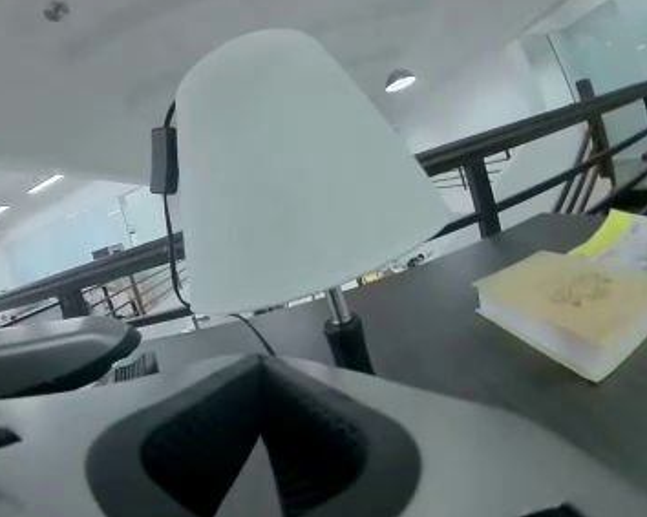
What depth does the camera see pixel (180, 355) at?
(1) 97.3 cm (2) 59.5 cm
2
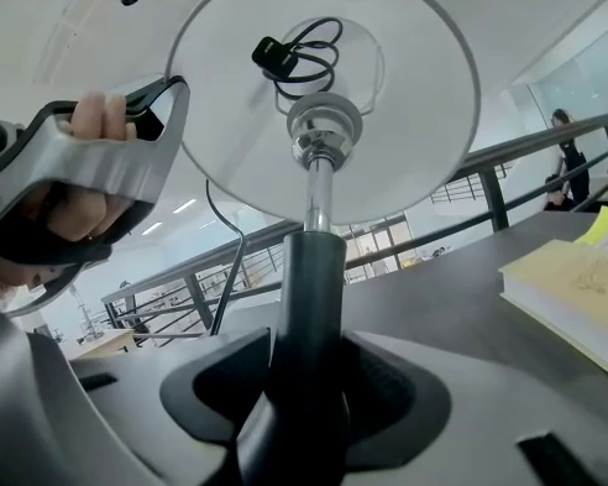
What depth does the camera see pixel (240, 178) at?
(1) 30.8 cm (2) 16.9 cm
2
